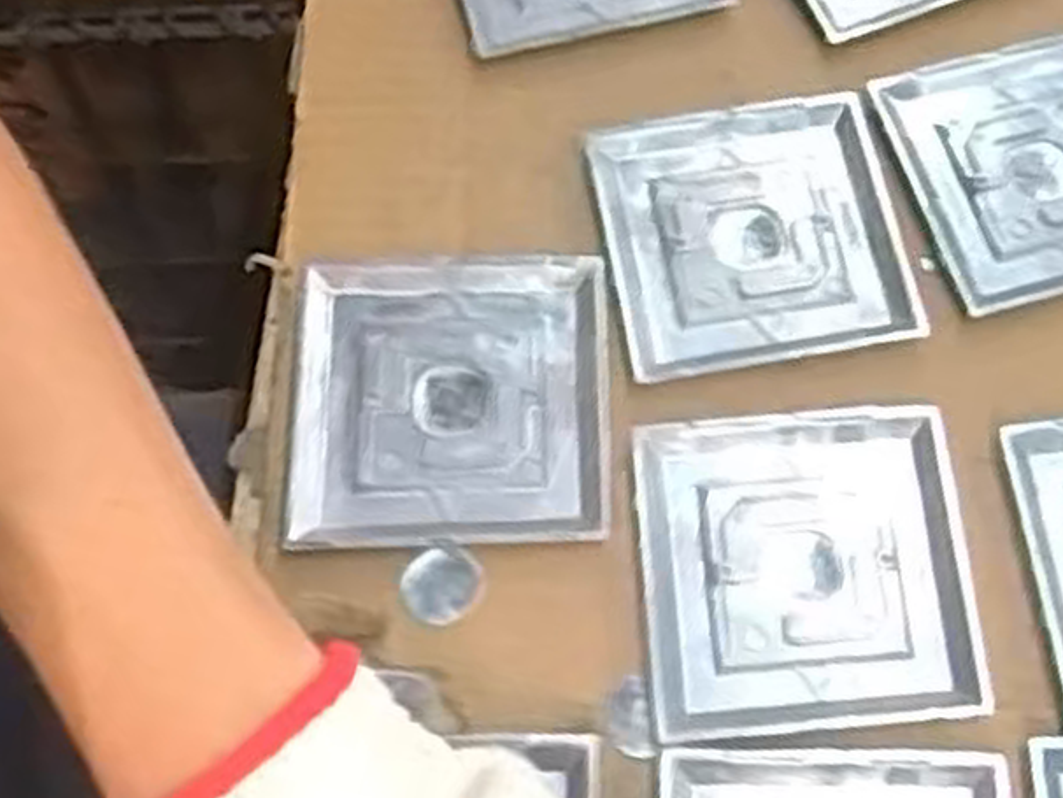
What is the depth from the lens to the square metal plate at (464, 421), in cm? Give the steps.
Edge pixels: (291, 403), (609, 403)
Physical size across the view ≈ 9.4 cm
Size in the image = 609 - 291 = 318 px
Focal length ≈ 1370 px
Depth = focal length × physical size / size in the image = 1370 × 9.4 / 318 = 40.5 cm
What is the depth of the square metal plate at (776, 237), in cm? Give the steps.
Edge pixels: (606, 259), (894, 211)
Physical size across the view ≈ 9.3 cm
Size in the image = √((894 - 606)² + (259 - 211)²) = 292 px
Depth = focal length × physical size / size in the image = 1370 × 9.3 / 292 = 43.6 cm
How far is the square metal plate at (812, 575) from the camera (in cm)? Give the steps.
Edge pixels: (639, 591), (969, 560)
Physical size across the view ≈ 9.3 cm
Size in the image = √((969 - 639)² + (591 - 560)²) = 331 px
Depth = focal length × physical size / size in the image = 1370 × 9.3 / 331 = 38.5 cm
